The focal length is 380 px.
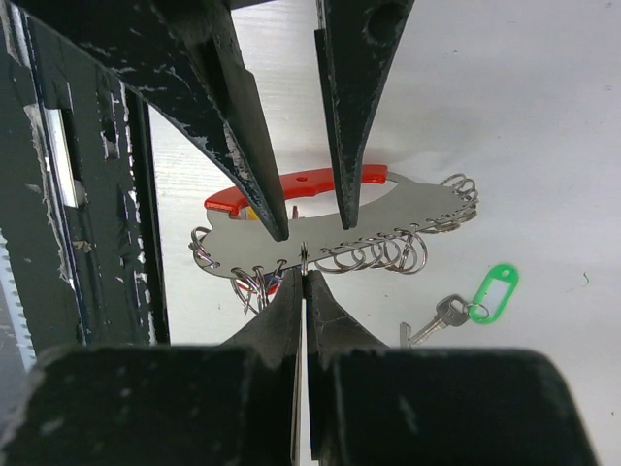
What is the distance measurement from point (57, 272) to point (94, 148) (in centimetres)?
10.9

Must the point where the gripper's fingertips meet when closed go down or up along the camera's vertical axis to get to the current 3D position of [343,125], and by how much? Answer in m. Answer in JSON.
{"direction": "up", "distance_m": 0.044}

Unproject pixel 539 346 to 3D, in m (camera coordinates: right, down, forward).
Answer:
(0.171, 0.084, 0.281)

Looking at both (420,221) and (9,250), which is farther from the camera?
(9,250)

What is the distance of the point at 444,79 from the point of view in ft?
0.733

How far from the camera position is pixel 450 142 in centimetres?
23.6

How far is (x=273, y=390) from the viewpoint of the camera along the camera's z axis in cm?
4.7

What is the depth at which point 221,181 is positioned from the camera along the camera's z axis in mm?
261

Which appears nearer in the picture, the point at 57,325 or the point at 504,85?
the point at 504,85

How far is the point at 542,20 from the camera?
0.208 m

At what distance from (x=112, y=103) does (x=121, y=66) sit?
20.9 cm

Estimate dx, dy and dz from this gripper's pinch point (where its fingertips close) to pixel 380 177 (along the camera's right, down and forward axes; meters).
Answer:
(0.046, -0.052, 0.086)

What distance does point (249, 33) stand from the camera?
22.6 cm

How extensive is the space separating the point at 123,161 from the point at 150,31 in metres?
0.222

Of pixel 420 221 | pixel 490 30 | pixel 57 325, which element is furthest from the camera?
pixel 57 325

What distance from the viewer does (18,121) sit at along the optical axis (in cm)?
25.5

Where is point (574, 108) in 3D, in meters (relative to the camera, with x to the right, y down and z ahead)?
(0.157, -0.075, 0.222)

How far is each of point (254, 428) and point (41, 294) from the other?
343 millimetres

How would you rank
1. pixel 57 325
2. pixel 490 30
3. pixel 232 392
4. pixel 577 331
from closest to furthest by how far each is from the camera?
pixel 232 392 < pixel 490 30 < pixel 577 331 < pixel 57 325

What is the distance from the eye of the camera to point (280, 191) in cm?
13.3

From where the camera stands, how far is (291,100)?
0.237 metres

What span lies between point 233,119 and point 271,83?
158 millimetres

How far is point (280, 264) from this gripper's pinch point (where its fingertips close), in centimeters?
1.1

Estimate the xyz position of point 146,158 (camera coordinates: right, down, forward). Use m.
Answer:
(-0.113, -0.052, 0.260)

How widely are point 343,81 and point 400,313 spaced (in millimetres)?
229

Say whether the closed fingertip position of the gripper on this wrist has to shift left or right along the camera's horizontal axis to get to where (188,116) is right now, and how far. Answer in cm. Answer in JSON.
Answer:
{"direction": "left", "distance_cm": 2.6}

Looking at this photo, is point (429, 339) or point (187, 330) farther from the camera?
point (187, 330)
